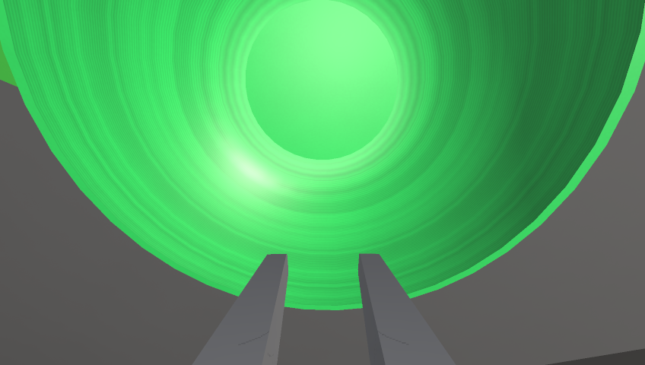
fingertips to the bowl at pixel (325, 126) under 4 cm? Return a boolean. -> false
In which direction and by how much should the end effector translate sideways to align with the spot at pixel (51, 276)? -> left by 19.6 cm
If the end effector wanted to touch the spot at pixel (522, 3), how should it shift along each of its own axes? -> right by 5.7 cm, up by 7.4 cm, forward by 2.5 cm
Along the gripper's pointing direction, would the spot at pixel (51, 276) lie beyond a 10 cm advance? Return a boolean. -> false
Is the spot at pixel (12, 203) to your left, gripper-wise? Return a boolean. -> true
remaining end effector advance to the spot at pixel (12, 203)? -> 7.2 cm
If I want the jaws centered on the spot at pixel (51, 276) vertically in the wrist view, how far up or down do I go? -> down by 8.4 cm
